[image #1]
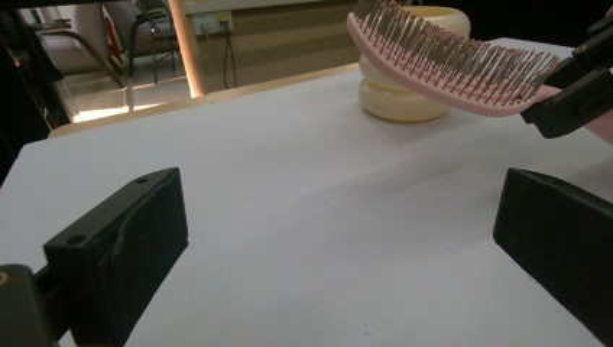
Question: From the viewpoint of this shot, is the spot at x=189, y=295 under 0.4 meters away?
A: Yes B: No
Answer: A

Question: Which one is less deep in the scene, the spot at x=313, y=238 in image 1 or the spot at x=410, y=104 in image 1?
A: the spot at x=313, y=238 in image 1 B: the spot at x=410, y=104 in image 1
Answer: A

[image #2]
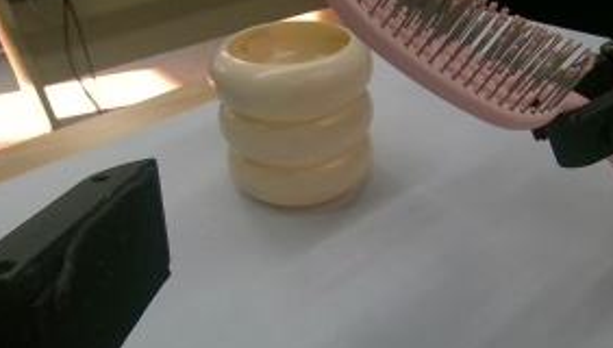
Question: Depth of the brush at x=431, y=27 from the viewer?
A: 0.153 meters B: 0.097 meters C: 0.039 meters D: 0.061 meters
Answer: A

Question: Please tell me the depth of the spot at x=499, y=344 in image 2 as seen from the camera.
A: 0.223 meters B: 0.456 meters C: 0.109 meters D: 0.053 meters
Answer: A

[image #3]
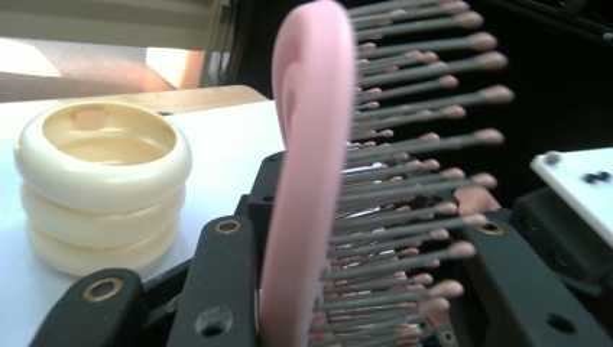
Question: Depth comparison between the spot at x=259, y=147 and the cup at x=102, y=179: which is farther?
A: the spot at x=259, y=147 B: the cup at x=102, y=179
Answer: A

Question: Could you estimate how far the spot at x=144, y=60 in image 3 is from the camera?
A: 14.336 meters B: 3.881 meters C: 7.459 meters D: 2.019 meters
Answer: D

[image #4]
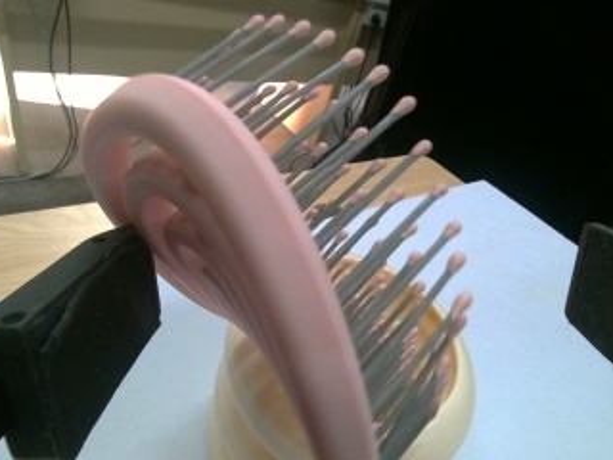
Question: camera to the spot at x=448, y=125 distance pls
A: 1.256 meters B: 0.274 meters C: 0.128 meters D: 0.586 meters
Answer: A

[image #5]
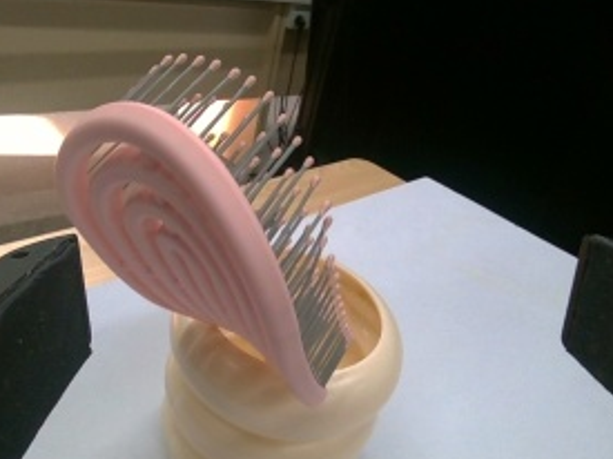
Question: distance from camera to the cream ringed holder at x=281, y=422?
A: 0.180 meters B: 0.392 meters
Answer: A

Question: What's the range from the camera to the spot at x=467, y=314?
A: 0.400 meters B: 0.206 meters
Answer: A

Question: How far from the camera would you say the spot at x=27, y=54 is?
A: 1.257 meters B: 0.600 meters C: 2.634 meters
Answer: A

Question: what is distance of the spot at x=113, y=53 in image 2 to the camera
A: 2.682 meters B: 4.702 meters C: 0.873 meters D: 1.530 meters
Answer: D

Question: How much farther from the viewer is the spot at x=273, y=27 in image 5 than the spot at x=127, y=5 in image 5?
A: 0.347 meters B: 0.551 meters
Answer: A

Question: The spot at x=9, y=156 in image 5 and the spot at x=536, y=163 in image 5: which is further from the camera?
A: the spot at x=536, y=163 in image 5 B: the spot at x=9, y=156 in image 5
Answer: B

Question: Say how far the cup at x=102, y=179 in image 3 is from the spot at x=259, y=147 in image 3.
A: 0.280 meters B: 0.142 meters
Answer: A

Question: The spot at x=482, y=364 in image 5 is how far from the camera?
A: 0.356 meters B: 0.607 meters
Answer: A

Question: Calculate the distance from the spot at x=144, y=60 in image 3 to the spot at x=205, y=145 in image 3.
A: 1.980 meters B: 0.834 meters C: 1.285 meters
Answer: A

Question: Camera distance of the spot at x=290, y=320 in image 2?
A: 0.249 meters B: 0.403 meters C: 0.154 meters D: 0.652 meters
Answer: A

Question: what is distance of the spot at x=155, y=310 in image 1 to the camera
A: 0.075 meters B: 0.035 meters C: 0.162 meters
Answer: C

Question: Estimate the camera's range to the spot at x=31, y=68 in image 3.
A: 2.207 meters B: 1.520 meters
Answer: B

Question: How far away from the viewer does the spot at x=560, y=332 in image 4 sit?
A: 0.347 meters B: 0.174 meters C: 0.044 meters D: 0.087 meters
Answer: A

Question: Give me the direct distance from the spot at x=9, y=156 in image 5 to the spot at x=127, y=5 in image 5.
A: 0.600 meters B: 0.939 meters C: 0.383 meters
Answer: A

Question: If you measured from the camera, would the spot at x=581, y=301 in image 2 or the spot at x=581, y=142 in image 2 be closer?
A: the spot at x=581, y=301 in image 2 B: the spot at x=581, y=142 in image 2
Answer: B

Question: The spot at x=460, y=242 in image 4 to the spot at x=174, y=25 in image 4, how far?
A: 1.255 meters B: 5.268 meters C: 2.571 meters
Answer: A

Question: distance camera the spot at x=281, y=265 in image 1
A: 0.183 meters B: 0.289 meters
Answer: A

